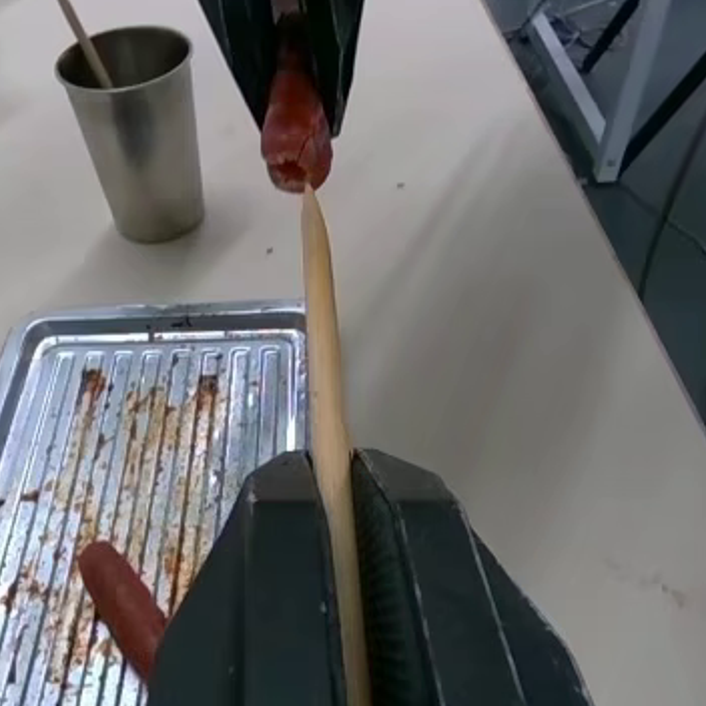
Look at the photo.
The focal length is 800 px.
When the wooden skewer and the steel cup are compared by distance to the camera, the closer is the wooden skewer.
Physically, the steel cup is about 0.10 m in length.
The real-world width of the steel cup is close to 0.05 m.
